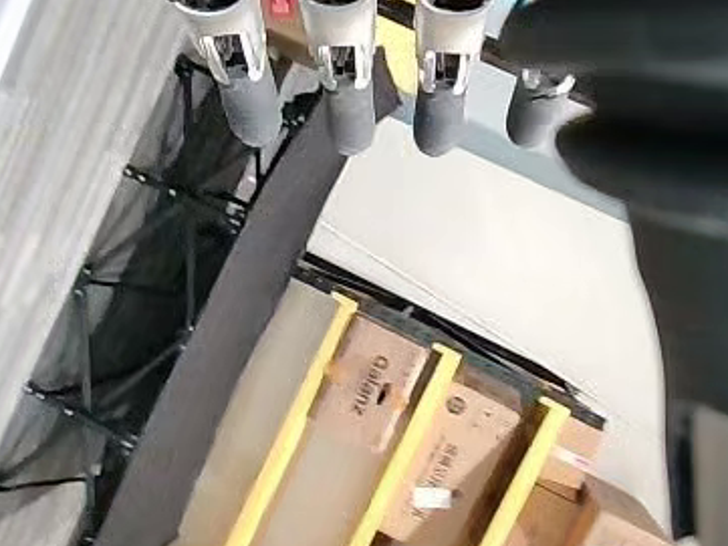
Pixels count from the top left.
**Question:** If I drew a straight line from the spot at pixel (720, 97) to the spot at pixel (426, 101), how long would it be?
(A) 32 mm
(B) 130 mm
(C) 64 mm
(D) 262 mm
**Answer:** B

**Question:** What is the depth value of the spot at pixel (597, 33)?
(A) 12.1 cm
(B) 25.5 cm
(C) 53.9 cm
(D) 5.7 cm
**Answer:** D

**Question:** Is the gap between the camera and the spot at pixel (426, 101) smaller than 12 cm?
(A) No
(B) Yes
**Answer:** A

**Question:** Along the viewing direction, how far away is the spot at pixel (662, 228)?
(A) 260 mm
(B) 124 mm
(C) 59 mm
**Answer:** C

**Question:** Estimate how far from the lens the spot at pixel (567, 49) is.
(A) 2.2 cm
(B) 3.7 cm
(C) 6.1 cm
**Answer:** C

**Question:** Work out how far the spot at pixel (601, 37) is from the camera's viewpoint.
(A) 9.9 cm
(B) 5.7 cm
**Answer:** B

